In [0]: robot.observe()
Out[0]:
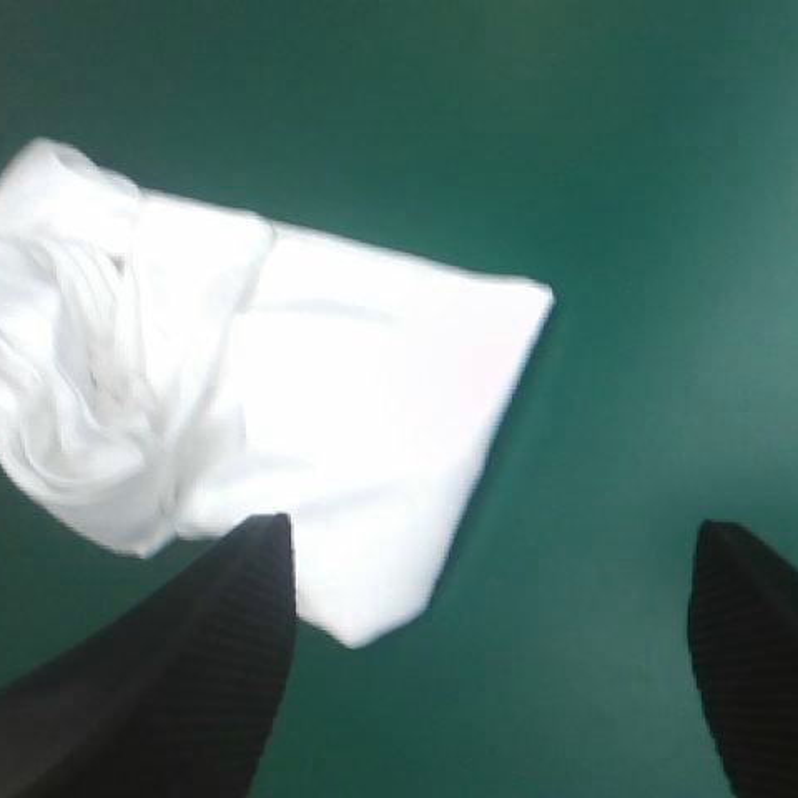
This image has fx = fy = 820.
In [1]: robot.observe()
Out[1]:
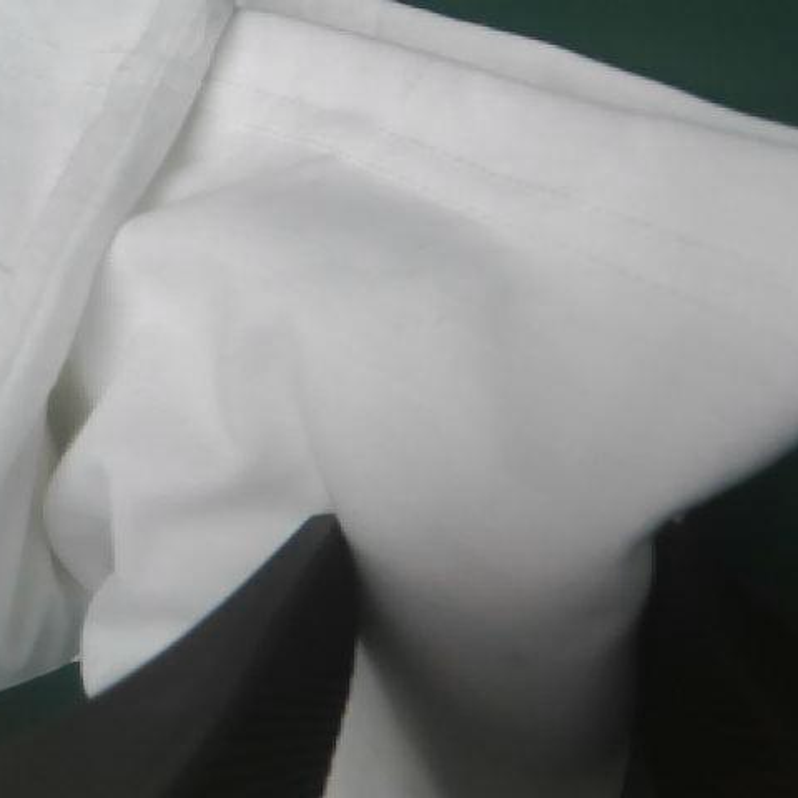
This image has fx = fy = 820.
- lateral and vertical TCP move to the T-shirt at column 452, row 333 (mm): 5 to the left, 38 up
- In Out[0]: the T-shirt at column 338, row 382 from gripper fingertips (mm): 230
